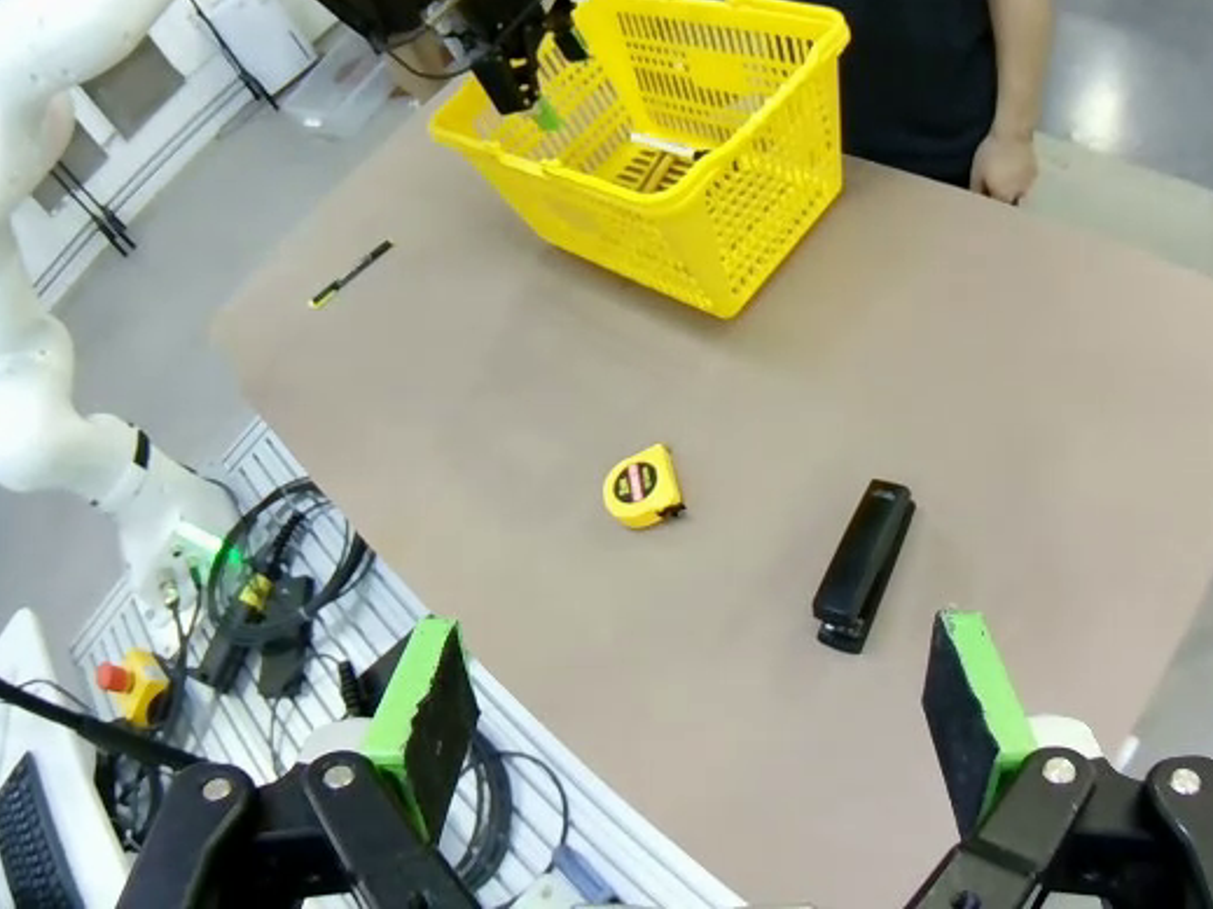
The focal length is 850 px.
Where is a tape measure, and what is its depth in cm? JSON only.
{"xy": [643, 494], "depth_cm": 66.0}
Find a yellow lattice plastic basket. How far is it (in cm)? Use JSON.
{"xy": [678, 139], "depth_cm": 93.5}
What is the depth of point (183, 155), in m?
3.693
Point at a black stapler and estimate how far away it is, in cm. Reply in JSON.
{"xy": [856, 580], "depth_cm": 54.3}
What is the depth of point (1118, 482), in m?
0.555
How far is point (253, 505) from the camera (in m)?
1.047
